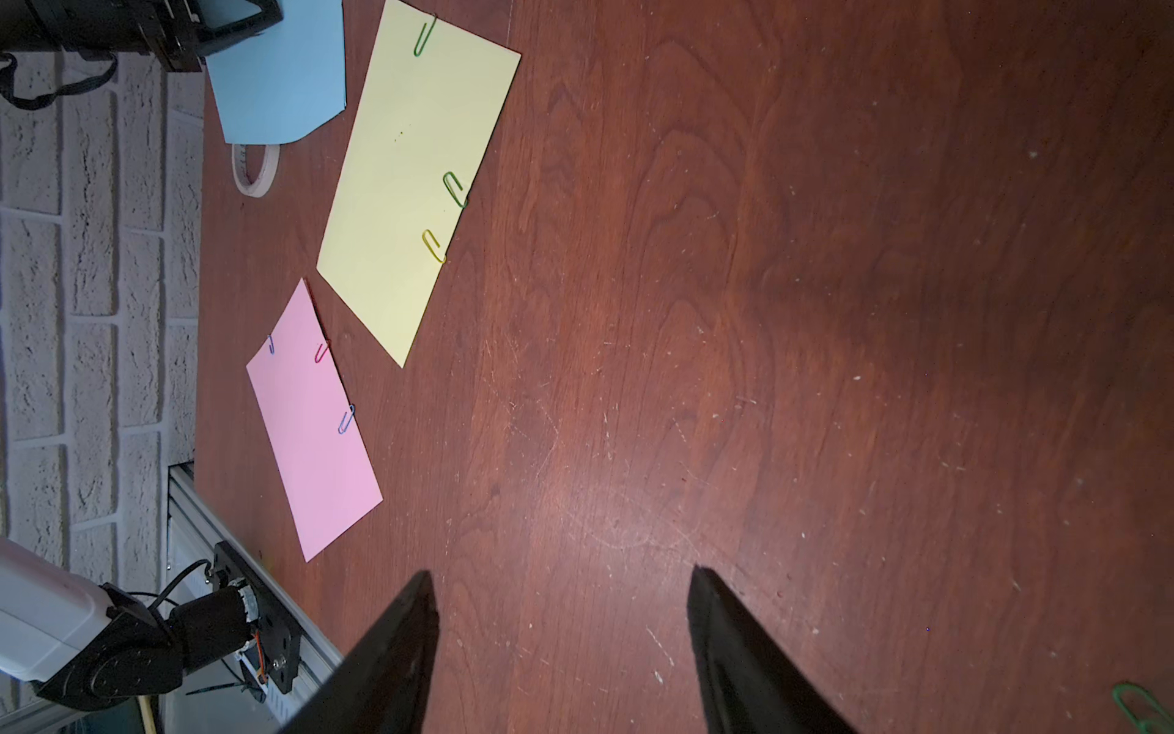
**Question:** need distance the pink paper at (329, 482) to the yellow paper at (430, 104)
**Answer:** approx. 301 millimetres

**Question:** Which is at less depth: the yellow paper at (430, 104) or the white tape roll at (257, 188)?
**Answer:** the yellow paper

